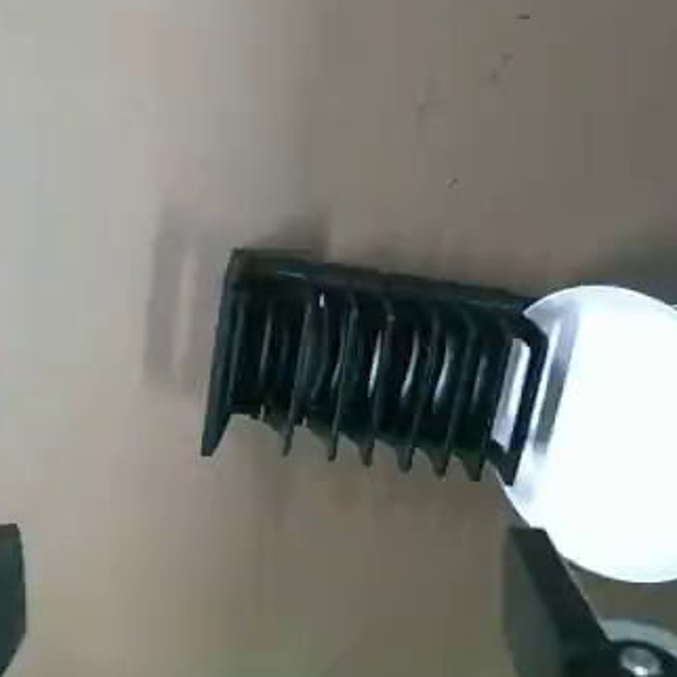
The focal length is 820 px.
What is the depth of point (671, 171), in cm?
55.6
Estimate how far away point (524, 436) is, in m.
0.55
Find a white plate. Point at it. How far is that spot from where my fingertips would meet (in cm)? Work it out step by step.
Where the fingertips would meet: pixel (269, 535), depth ≈ 15.6 cm
White plate: pixel (640, 465), depth ≈ 52.1 cm
Ahead = object depth - fingertip depth = 52.1 - 15.6 = 36.5 cm
Right of the fingertips ≈ 21.8 cm
Down from the fingertips ≈ 8.4 cm
Straight-line distance = √(ahead² + right² + down²) = √(36.5² + 21.8² + 8.4²) = 43.3 cm
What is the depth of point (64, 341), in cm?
58.5
